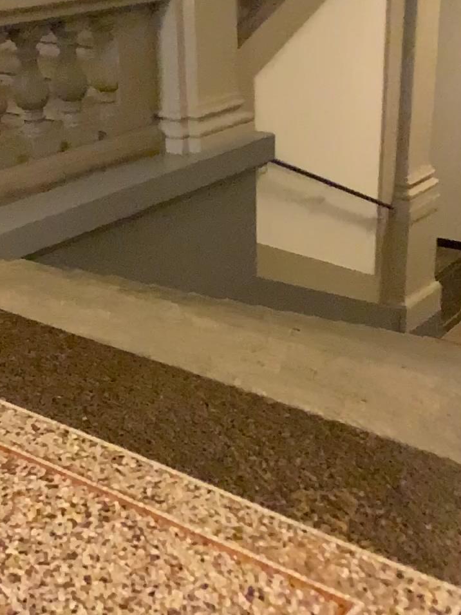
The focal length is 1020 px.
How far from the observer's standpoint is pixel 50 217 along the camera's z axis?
466cm

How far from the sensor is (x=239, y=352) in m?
3.23

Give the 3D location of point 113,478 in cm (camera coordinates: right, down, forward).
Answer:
(-29, 43, 257)

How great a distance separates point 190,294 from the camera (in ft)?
14.1

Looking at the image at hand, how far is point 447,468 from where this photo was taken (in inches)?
102

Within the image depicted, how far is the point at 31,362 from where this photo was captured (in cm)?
319

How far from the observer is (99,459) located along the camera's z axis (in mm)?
2654

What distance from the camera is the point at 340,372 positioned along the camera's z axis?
122 inches

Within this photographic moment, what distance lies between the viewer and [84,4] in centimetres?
474

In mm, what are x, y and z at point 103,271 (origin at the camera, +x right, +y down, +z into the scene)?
(-561, -163, 4509)

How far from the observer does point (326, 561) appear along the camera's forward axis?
226 cm
